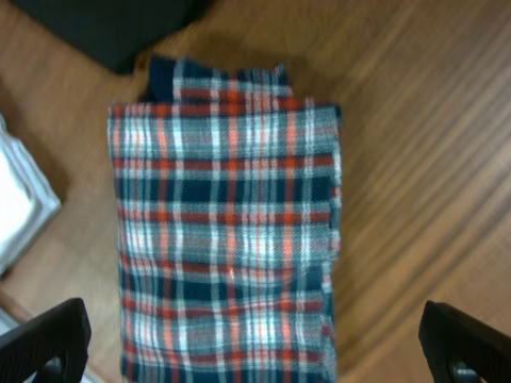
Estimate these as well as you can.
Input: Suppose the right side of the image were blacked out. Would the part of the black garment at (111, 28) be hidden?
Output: No.
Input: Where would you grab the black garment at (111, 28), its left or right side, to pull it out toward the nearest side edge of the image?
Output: Left.
